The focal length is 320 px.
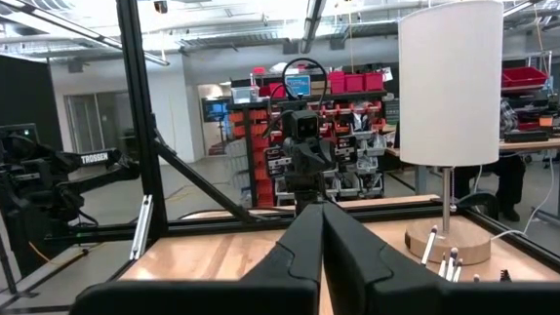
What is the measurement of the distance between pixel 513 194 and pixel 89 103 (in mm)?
5459

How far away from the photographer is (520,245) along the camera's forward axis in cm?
54.3

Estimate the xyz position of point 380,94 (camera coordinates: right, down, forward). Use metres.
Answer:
(0.709, -0.448, 2.237)

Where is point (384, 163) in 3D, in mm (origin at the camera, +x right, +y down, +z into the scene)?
(773, 43, 2320)

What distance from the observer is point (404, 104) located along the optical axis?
1.771 feet

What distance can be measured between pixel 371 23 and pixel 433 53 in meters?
4.374

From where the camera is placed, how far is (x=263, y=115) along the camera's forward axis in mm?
2599

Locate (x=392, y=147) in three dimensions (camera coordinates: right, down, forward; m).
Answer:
(0.842, -0.072, 2.352)

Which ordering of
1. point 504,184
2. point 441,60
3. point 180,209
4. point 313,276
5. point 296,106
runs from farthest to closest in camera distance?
point 180,209
point 504,184
point 296,106
point 441,60
point 313,276

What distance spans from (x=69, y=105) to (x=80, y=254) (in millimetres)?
2979

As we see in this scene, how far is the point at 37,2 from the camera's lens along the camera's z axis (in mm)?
3440

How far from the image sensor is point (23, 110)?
8.031 feet

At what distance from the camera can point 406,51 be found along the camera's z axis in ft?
1.681

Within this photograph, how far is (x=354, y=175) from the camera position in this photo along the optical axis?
2.353 meters

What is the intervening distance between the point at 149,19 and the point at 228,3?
107.3cm

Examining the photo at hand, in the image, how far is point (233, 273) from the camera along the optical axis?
556 millimetres

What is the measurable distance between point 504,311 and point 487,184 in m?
3.693

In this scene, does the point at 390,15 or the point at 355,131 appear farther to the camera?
the point at 390,15

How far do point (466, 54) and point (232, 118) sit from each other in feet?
7.685

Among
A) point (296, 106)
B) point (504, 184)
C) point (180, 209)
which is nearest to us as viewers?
point (296, 106)

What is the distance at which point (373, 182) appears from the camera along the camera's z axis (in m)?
2.317

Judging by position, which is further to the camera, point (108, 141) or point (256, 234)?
point (108, 141)

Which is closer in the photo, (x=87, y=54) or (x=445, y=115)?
(x=445, y=115)
